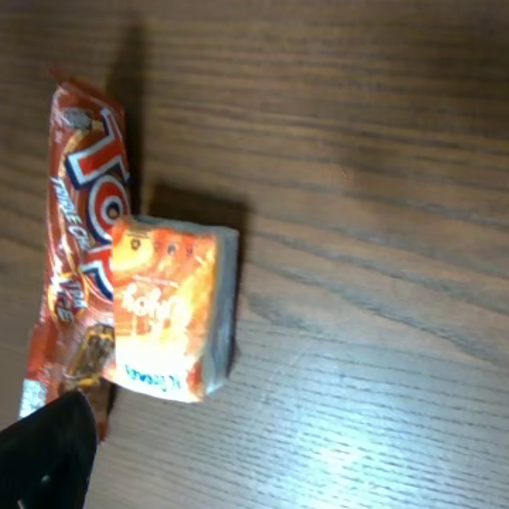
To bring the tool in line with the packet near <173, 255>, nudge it left.
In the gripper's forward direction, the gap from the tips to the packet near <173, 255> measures 96 mm.
